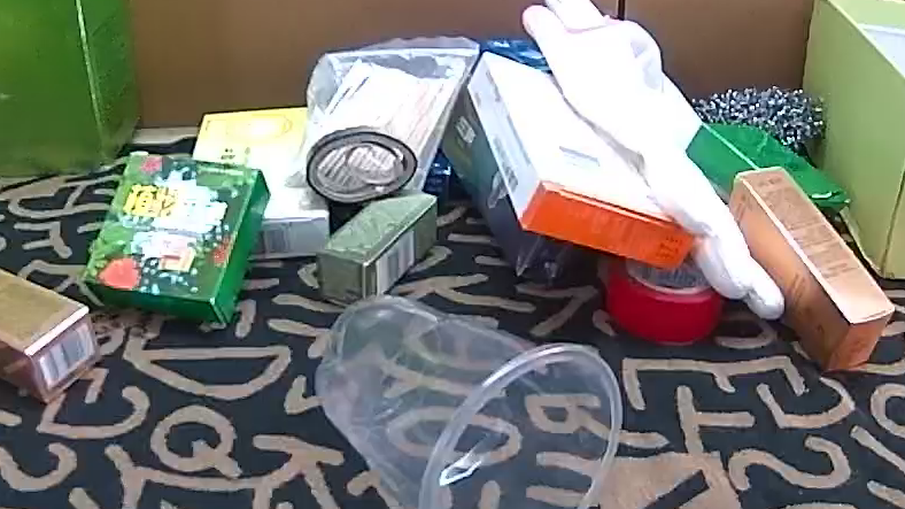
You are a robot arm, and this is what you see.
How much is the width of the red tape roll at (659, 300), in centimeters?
I'd put it at 2.8 centimeters.
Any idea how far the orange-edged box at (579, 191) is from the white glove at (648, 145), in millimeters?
Somewhere around 53 millimeters.
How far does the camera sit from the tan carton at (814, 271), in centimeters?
Depth: 29.8 centimeters.
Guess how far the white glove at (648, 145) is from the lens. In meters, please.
Approximately 0.326 meters.
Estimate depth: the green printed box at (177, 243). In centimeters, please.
About 32.7 centimeters.
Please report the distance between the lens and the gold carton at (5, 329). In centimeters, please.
Roughly 28.5 centimeters from the viewpoint.
